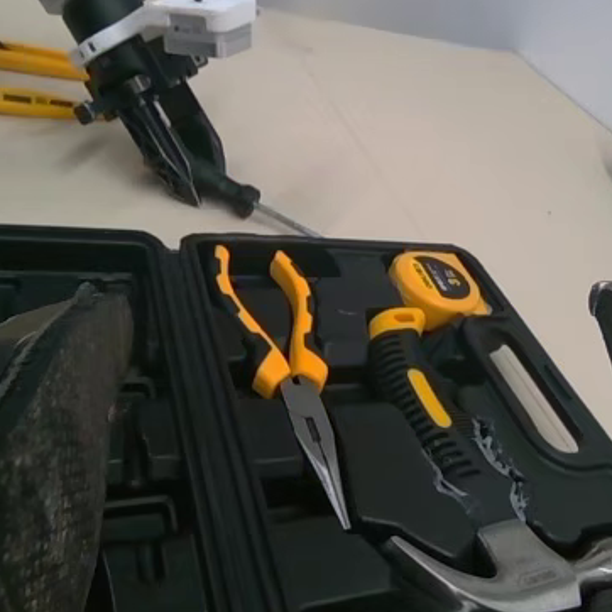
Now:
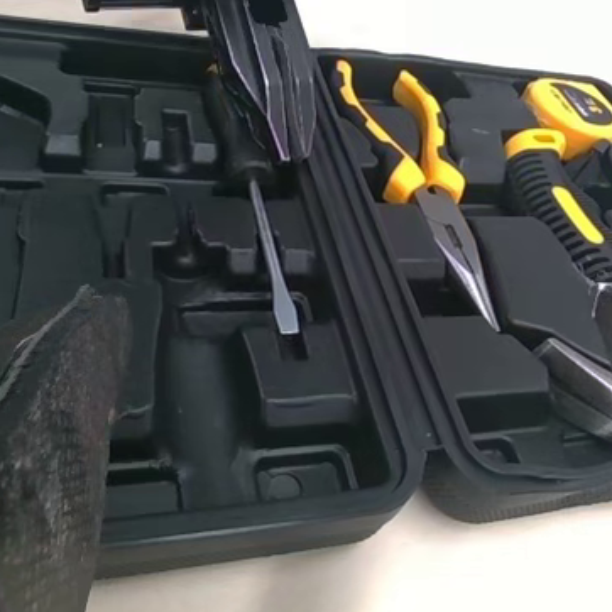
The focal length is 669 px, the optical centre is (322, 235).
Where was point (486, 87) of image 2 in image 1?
[355, 262]
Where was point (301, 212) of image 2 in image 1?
[170, 413]
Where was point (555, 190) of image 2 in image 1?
[410, 372]
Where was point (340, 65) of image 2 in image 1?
[218, 250]
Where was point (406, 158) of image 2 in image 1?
[273, 348]
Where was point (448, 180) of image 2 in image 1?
[312, 369]
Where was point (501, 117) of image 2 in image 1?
[367, 295]
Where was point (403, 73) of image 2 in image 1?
[278, 254]
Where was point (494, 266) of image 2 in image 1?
[348, 460]
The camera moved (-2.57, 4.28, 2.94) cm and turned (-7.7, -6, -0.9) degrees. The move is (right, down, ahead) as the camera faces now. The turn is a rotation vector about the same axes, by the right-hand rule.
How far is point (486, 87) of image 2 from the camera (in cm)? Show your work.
In image 1: (355, 262)
Lens distortion: small
Corrected for the turn = (355, 262) rotated by (7.7, 6, 0.9) degrees = (426, 173)
Disparity in y = 173 - 87 = 86 px
Pixels from centre = 173 - 235 = -62 px
Depth = (focal length * move down - pixels from centre * move ahead) / disparity = (669 * 4.28 - (-62) * 2.94) / 86 = (2863.32 - (-182.28)) / 86 = 3045.6 / 86 = 35.4 cm
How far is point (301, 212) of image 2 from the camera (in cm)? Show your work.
In image 1: (170, 413)
Lens distortion: small
Corrected for the turn = (170, 413) rotated by (7.7, 6, 0.9) degrees = (243, 315)
Disparity in y = 315 - 212 = 103 px
Pixels from centre = 315 - 235 = 80 px
Depth = (focal length * move down - pixels from centre * move ahead) / disparity = (669 * 4.28 - 80 * 2.94) / 103 = (2863.32 - 235.2) / 103 = 2628.12 / 103 = 25.5 cm
